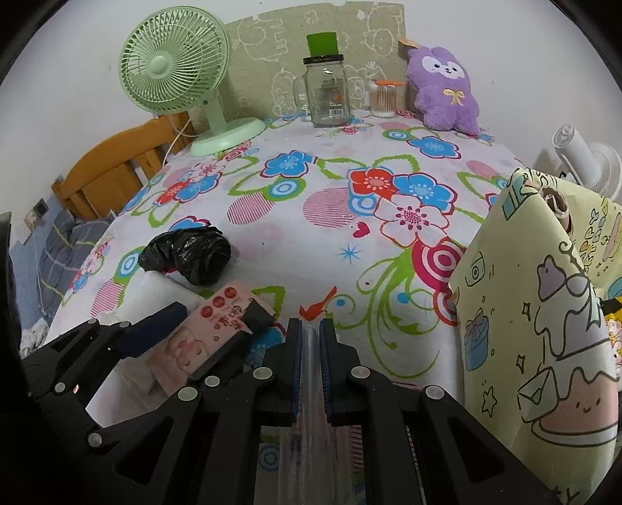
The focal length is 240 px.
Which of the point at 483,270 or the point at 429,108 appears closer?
the point at 483,270

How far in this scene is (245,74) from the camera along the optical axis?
40.8 centimetres

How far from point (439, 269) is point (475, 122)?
0.376 meters

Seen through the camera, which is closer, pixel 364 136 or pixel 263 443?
pixel 263 443

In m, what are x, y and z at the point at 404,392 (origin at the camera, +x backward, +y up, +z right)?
(-0.071, -0.045, 0.033)

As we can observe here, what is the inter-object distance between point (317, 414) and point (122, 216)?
42.0 cm

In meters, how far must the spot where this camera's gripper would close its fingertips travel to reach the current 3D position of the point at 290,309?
0.032

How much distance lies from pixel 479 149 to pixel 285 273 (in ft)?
1.204

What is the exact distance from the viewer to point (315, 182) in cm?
25.4

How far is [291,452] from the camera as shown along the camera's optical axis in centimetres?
9.7

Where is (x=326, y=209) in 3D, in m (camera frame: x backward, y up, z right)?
(-0.219, 0.053, 0.016)

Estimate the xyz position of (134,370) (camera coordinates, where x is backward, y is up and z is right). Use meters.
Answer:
(-0.120, -0.072, -0.120)

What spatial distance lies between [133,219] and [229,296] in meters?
0.274

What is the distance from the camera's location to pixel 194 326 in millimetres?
139

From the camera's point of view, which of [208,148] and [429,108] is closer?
[429,108]

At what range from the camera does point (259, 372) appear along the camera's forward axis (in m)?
0.080

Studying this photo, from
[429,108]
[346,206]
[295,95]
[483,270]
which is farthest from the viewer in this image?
[295,95]

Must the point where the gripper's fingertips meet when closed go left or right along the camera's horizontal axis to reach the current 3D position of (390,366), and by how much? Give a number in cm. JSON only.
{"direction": "right", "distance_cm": 4.4}

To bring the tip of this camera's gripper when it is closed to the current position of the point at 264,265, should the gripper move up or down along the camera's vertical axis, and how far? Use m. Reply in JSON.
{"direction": "up", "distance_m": 0.037}

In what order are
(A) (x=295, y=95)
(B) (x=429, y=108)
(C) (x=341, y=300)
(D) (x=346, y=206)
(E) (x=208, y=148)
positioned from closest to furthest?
(C) (x=341, y=300) < (D) (x=346, y=206) < (B) (x=429, y=108) < (E) (x=208, y=148) < (A) (x=295, y=95)

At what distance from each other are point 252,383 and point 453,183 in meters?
0.269

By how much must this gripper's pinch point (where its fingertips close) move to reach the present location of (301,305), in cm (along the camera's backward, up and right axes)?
(-2.8, 1.1, -0.6)

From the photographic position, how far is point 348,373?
7.9 centimetres

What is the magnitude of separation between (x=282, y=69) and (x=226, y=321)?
1.773ft

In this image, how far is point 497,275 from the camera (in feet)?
0.252

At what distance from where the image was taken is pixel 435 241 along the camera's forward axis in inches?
6.85

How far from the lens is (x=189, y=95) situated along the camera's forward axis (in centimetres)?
28.6
